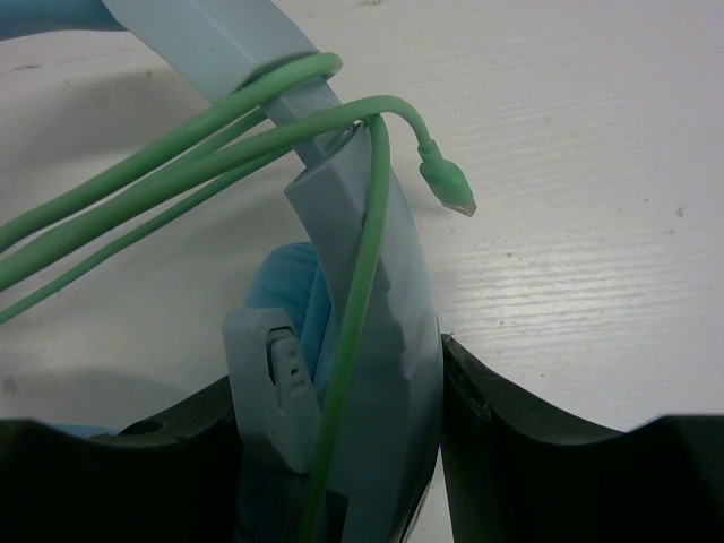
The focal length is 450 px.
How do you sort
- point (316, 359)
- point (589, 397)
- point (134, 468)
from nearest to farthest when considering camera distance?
1. point (134, 468)
2. point (316, 359)
3. point (589, 397)

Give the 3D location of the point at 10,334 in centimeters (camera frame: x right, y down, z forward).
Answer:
(-15.8, 2.6, 19.5)

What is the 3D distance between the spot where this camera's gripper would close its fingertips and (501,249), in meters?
0.073

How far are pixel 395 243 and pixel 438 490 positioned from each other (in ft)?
0.438

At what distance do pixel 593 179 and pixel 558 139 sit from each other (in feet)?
0.070

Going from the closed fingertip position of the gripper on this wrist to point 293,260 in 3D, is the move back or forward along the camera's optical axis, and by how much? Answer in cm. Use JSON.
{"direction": "back", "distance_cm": 2.6}

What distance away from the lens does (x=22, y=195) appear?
0.194 metres

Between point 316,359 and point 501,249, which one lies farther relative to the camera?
point 501,249

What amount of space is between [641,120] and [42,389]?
10.94 inches

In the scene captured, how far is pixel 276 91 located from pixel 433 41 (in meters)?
0.128

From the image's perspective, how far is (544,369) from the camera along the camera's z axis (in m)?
0.179

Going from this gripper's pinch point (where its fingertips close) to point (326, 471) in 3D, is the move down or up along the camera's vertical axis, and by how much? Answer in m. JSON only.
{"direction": "down", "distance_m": 0.018}

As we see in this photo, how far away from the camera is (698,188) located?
0.175 metres

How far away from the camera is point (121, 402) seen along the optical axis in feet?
0.628

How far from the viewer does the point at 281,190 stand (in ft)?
0.610

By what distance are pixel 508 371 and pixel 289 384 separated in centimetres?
12.1

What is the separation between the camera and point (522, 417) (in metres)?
0.078

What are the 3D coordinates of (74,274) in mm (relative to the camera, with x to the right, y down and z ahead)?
(-128, 0, 192)

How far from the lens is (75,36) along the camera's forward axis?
7.60 inches

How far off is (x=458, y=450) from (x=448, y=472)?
0.017 metres

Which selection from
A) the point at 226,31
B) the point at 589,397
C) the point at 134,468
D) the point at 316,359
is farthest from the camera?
the point at 589,397

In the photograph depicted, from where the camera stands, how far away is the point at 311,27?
0.608 ft

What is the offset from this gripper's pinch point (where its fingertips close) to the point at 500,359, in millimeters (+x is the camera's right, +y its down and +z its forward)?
(56, 11, 32)

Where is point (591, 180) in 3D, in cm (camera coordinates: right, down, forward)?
(9.0, -3.8, 17.8)

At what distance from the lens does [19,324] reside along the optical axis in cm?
19.4

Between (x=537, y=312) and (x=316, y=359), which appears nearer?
(x=316, y=359)
